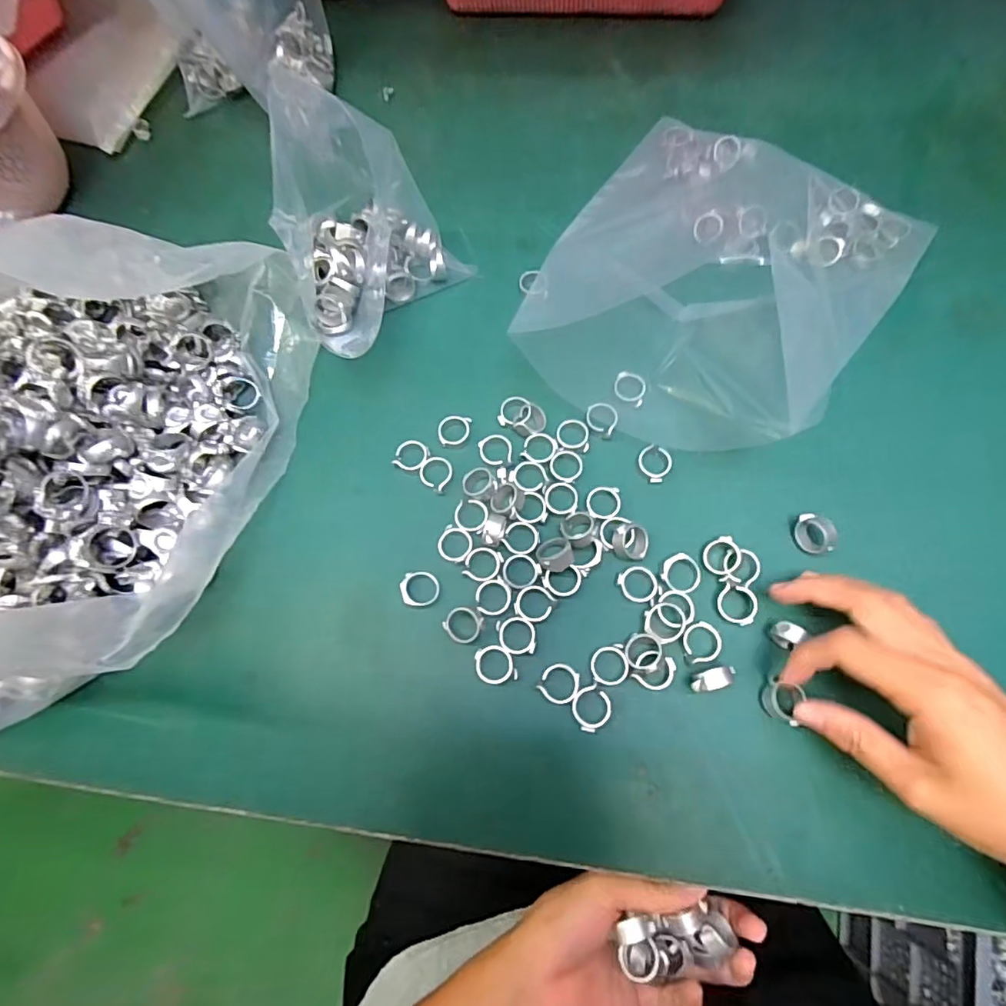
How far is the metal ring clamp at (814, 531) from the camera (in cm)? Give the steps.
Edge pixels: (791, 534), (837, 534)
Physical size: about 2.7 cm
Apparent size = 837 - 791 = 46 px
Focal length: about 550 px
Depth = focal length * physical size / apparent size = 550 * 2.7 / 46 = 32.3 cm
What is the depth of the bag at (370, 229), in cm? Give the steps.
Edge pixels: (272, 66), (409, 303)
Physical size: about 18.5 cm
Apparent size = sqrt((409 - 272)^2 + (303 - 66)^2) = 274 px
Depth = focal length * physical size / apparent size = 550 * 18.5 / 274 = 37.1 cm
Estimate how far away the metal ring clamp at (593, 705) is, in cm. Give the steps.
Edge pixels: (591, 684), (591, 733)
Physical size: about 2.7 cm
Apparent size = 733 - 684 = 49 px
Depth = focal length * physical size / apparent size = 550 * 2.7 / 49 = 30.3 cm
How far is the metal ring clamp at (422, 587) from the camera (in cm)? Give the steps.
Edge pixels: (399, 589), (440, 589)
Physical size: about 2.5 cm
Apparent size = 440 - 399 = 41 px
Depth = focal length * physical size / apparent size = 550 * 2.5 / 41 = 33.5 cm
